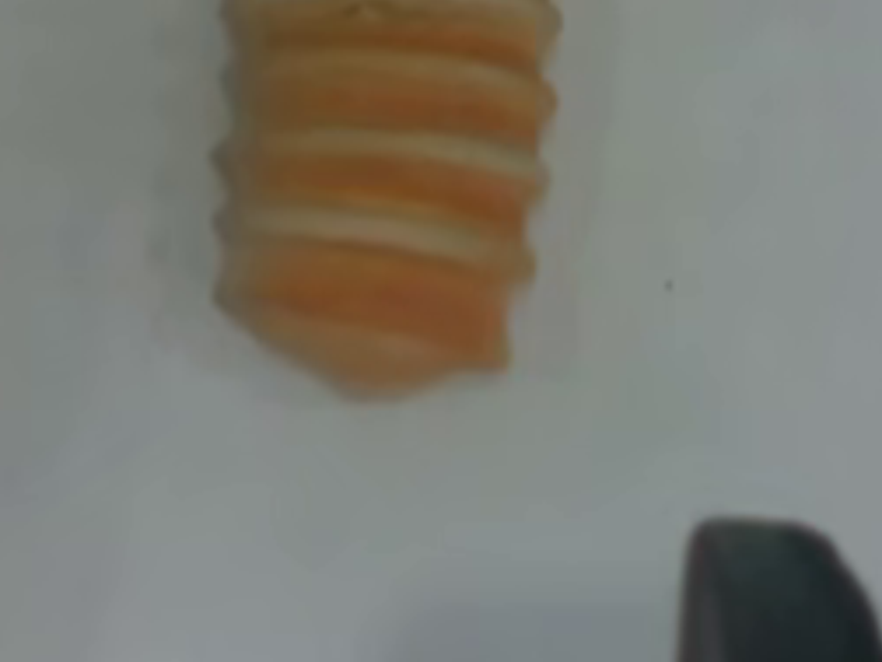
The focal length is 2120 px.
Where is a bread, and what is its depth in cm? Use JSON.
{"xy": [390, 15], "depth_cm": 39.2}
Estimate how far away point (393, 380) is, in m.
0.39
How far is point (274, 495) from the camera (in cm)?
40.8
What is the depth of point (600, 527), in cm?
40.8
